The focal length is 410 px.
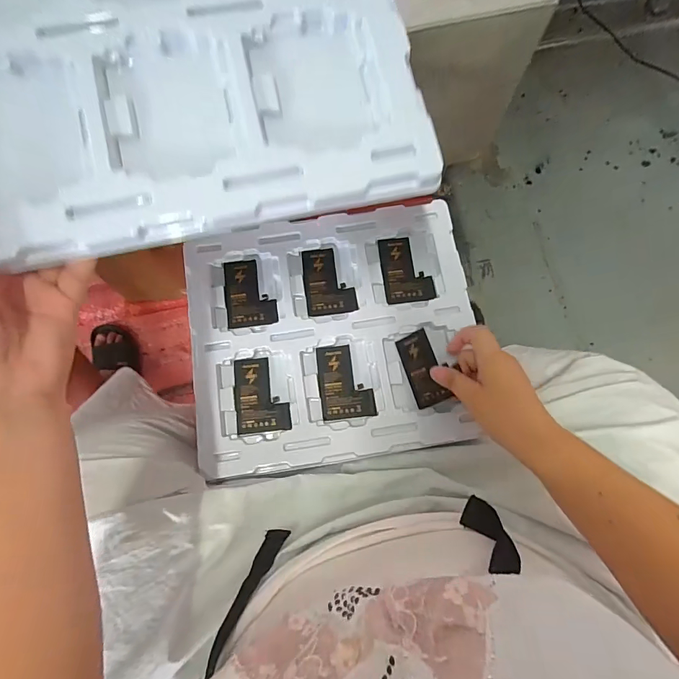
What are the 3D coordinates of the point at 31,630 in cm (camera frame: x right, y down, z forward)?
(-15.5, 14.6, 20.6)

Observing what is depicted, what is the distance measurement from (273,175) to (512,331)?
0.905 metres

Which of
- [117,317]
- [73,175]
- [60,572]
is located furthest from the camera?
[117,317]

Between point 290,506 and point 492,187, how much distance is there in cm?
102.3

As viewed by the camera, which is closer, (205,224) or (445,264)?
(205,224)

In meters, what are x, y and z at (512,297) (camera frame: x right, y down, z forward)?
(0.437, -0.106, 1.035)

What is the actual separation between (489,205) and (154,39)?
0.995m

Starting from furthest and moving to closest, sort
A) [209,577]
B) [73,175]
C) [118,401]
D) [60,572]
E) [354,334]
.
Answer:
[118,401], [354,334], [209,577], [73,175], [60,572]

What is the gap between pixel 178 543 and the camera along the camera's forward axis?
1.162ft

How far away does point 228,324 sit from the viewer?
46.5 cm

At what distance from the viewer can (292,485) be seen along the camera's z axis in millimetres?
401

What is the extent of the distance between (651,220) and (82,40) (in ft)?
4.245

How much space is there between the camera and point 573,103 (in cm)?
118.7

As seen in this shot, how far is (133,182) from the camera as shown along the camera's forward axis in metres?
0.247

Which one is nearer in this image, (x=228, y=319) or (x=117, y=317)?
(x=228, y=319)

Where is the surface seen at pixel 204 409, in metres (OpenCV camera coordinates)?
(-0.145, 0.075, 0.439)

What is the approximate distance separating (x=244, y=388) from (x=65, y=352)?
0.707 feet

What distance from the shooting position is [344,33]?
0.276 metres

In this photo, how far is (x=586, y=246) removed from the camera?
3.526 feet

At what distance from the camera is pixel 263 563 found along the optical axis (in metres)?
0.349

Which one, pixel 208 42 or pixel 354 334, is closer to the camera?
pixel 208 42

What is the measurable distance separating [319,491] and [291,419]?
0.260 feet

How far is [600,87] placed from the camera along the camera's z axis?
3.905 feet
